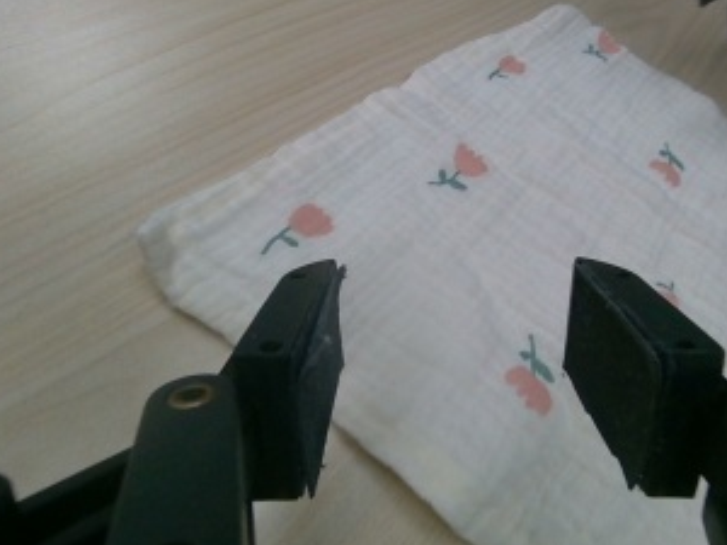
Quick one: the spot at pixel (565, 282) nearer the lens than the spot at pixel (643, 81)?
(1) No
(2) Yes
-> 2
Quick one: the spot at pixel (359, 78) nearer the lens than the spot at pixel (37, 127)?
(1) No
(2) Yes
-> 1
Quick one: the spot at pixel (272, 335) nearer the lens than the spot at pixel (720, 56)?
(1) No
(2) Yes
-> 2
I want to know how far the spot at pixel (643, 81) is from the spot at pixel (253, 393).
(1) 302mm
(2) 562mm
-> 1
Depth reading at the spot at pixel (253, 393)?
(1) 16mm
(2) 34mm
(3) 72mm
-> 3
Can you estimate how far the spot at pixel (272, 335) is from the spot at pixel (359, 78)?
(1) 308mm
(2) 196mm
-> 2
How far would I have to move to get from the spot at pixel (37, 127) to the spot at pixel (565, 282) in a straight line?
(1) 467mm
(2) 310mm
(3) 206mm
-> 3
